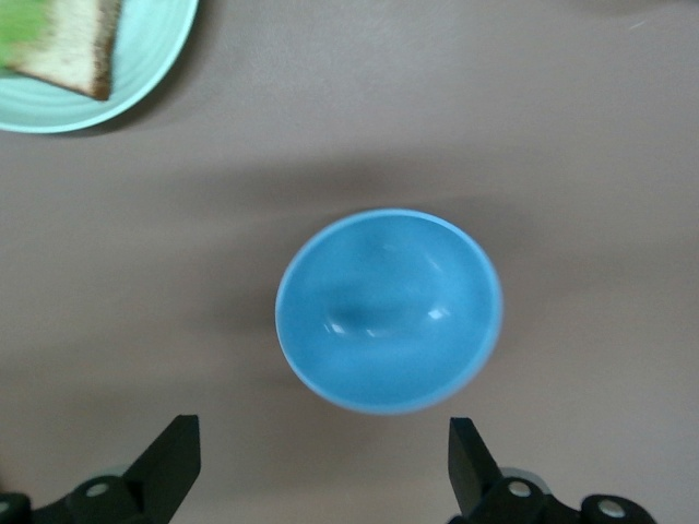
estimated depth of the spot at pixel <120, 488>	10 centimeters
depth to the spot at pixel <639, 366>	34 centimeters
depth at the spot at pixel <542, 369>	33 centimeters
